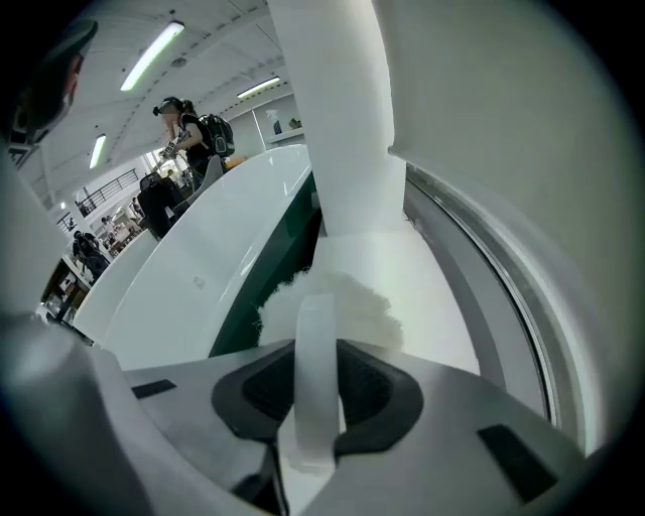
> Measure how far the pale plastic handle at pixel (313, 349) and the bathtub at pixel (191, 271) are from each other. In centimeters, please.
It's about 72.0 cm.
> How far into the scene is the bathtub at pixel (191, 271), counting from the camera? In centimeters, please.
About 55.0 cm.
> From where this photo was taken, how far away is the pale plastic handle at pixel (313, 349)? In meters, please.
0.096 m, roughly.
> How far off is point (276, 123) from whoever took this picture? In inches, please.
Somewhere near 37.2 in.
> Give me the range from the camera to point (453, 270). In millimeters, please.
Depth: 214 mm.
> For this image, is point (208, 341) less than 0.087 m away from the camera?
no
